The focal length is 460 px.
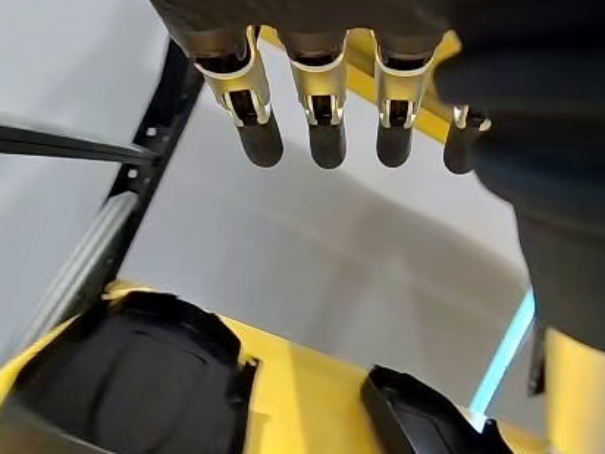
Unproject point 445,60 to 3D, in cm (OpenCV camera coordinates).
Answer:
(2.1, -2.4, 6.7)

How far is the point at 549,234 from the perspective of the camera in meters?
0.06

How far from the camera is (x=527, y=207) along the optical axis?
0.193 feet

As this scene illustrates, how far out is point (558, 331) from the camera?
6.2cm

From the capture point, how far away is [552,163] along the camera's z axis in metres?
0.05

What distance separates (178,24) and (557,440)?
104 millimetres

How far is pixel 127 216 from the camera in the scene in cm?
57.7

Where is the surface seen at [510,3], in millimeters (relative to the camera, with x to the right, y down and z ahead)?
(24, -25, 53)

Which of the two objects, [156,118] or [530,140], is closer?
[530,140]

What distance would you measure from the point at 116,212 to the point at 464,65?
1.849 ft

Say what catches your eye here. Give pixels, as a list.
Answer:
- pale wall (33,87)

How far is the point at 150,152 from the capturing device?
0.61 m

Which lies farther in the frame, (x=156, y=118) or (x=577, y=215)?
(x=156, y=118)

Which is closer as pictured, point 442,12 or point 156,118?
point 442,12

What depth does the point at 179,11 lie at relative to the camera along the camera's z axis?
93 millimetres

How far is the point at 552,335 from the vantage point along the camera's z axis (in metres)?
0.06

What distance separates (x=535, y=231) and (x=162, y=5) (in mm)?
78

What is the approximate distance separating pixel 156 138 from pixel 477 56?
2.036 ft
